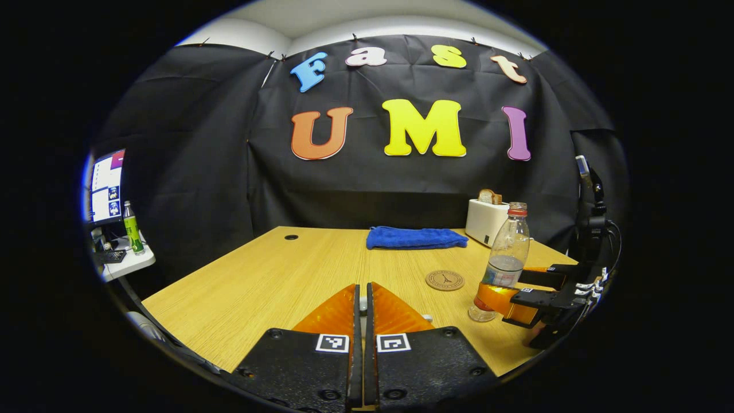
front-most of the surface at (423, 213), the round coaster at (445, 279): The round coaster at (445, 279)
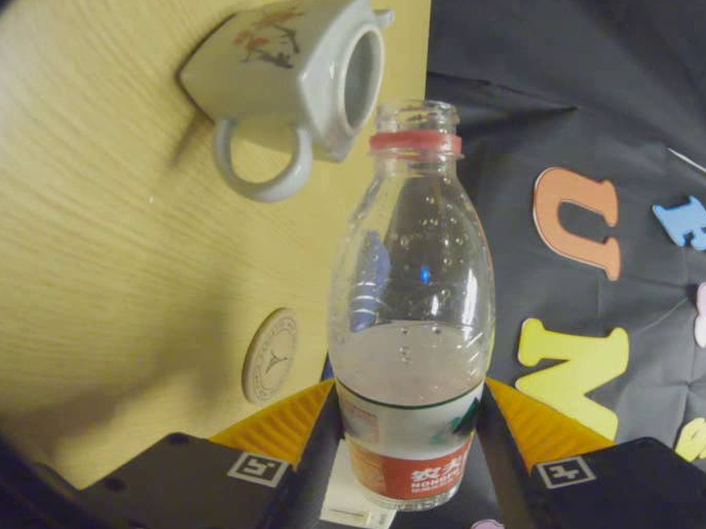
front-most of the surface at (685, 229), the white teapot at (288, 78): The white teapot at (288, 78)
